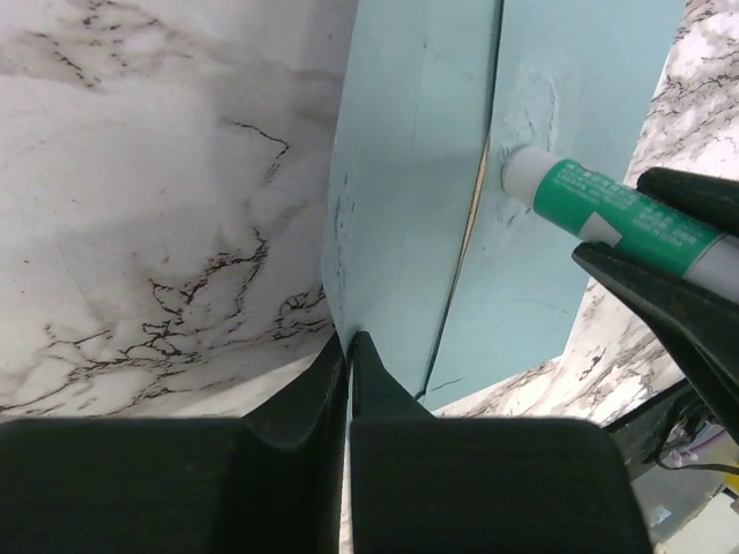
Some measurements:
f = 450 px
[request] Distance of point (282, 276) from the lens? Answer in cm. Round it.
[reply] 13 cm
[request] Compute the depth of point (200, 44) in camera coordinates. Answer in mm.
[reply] 92 mm
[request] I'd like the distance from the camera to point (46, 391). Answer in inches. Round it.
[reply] 4 in
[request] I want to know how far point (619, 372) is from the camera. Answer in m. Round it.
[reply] 0.30 m
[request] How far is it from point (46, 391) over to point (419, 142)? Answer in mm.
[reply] 118 mm
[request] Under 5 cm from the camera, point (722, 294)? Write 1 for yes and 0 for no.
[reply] 0
